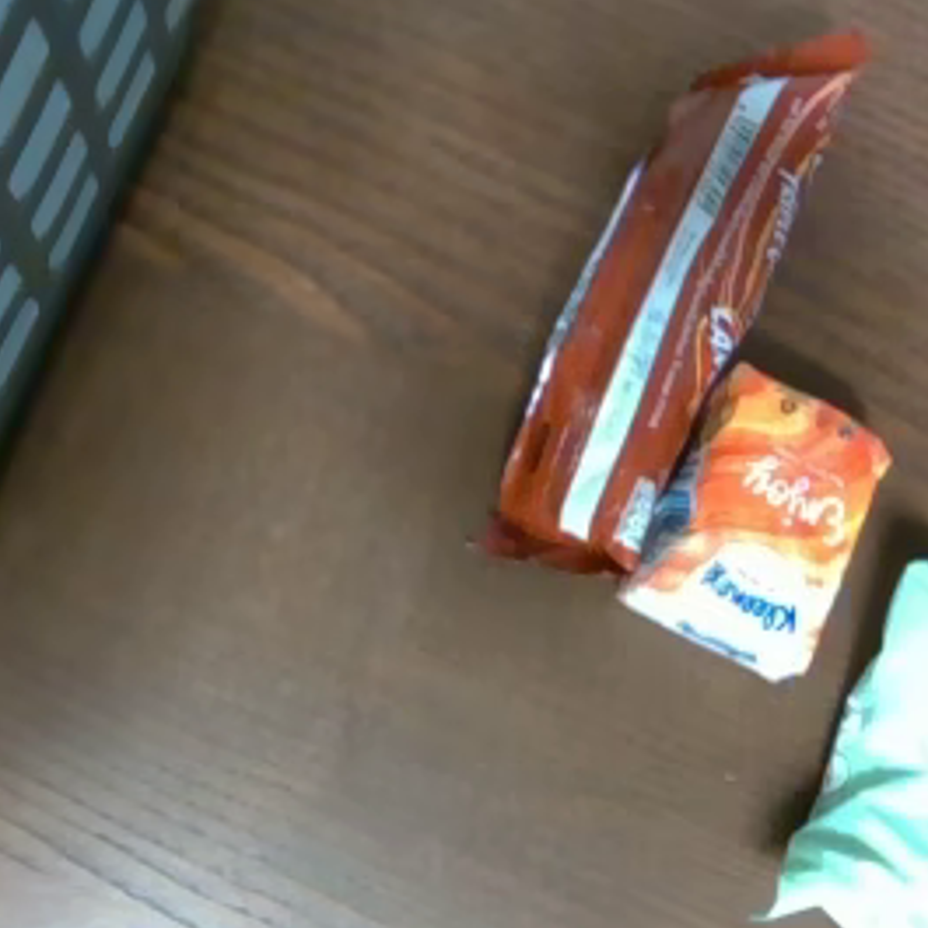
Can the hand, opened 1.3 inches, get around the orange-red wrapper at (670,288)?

no

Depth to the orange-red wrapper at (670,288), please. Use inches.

12.3 inches

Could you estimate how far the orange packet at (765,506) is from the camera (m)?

0.305 metres

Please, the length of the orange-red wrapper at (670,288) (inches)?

6.3 inches

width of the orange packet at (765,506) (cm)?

5.0 centimetres

